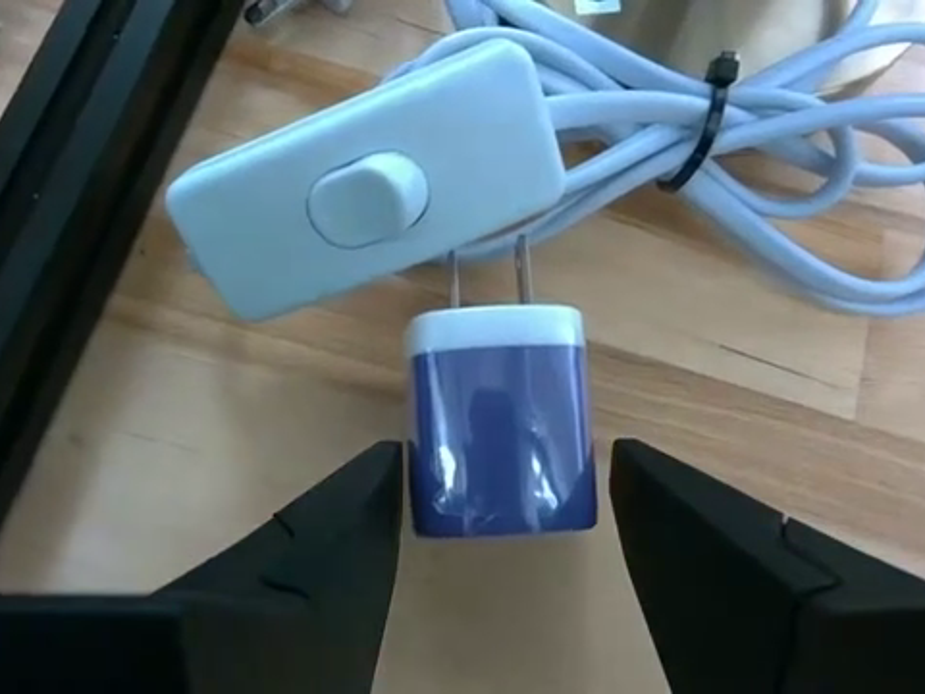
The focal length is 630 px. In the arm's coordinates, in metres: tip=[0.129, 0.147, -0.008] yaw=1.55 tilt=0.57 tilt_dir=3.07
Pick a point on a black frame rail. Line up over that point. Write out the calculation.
Black frame rail: at (8, 290)
Going straight down, the gripper lands at: (511, 461)
Offset right in the picture ≈ -0.086 m
Offset up in the picture ≈ 0.028 m
Picture right, in the arm's axes = (cos(yaw), sin(yaw)) = (cos(1.55), sin(1.55)) = (0.021, 1.000)
Picture up, in the arm's axes = (-sin(yaw), cos(yaw)) = (-1.000, 0.021)
Move = offset right · picture right + offset up · picture up = -0.086 · (0.021, 1.000) + 0.028 · (-1.000, 0.021) = (-0.030, -0.085) m
Goal = tip + move = (0.129, 0.147) + (-0.030, -0.085) = (0.099, 0.062) m
Distance to move = √((-0.030)² + (-0.085)²) = 0.090 m
Lined up before moving (within 0.02 m)? 0.090 ≥ 0.02, so no
